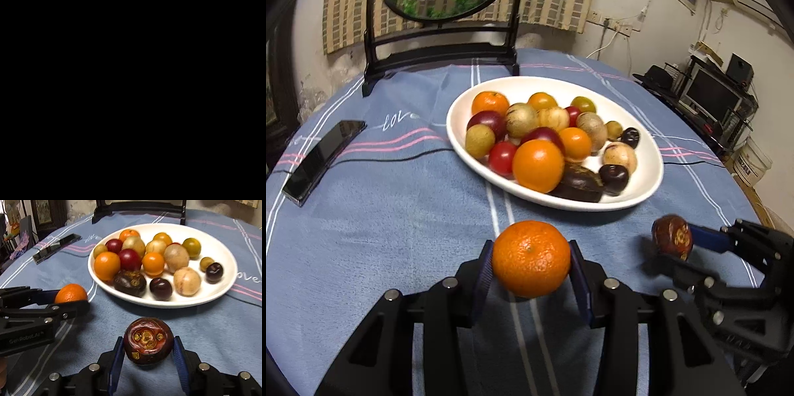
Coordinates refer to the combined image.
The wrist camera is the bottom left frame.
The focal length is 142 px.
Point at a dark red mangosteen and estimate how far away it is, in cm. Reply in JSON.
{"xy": [149, 341], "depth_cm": 10.8}
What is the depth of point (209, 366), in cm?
7.5
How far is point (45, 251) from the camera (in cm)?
30.9
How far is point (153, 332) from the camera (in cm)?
11.1
